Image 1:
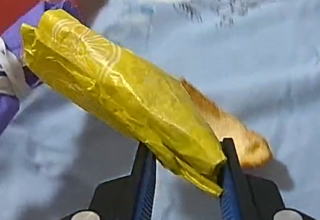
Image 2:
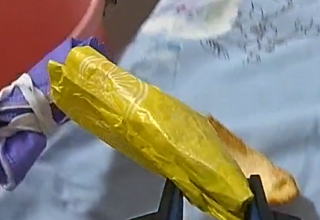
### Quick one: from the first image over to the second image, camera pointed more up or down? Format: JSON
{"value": "up"}

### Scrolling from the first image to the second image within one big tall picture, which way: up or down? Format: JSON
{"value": "up"}

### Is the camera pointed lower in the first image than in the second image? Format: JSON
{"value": "yes"}

